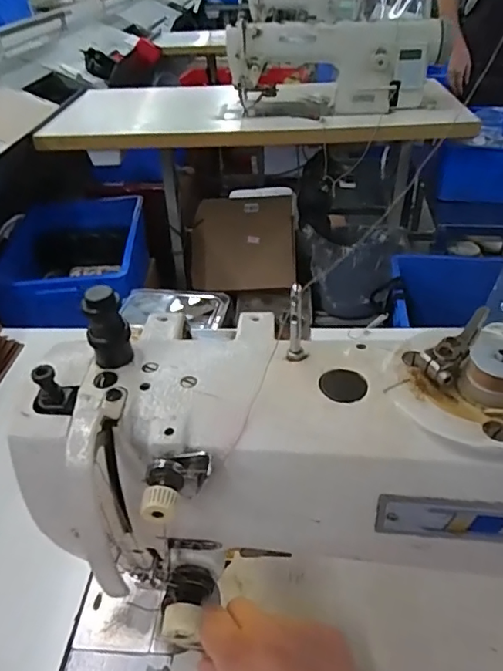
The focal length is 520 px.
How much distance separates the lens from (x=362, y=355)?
254 mm

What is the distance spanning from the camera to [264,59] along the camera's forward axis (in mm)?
1353

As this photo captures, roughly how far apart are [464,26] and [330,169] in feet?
2.383

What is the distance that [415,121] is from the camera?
1306mm

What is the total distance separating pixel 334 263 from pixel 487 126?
26.16 inches

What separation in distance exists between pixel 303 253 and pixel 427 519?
4.927 ft

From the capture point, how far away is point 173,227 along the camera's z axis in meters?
1.716

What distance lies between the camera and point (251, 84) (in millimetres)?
1396

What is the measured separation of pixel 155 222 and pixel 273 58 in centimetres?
60.2

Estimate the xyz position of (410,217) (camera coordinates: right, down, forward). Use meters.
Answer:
(0.615, -0.456, 2.012)

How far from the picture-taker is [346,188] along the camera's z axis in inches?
102.53

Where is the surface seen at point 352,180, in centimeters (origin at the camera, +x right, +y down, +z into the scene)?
(50.0, -76.9, 258.0)

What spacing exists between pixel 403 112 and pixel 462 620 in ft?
4.206

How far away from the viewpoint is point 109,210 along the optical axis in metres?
1.569

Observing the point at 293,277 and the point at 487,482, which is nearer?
the point at 487,482

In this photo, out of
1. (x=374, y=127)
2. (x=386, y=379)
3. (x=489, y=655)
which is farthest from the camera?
(x=374, y=127)

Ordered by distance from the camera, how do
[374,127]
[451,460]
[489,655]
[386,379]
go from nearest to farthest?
1. [451,460]
2. [386,379]
3. [489,655]
4. [374,127]

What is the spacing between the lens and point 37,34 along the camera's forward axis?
6.714 ft

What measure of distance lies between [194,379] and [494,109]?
179.4 cm

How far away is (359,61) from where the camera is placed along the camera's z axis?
1.322 metres

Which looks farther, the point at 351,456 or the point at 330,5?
the point at 330,5

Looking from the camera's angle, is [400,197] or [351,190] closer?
[400,197]

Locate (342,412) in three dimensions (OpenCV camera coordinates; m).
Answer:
(0.040, 0.033, 0.226)
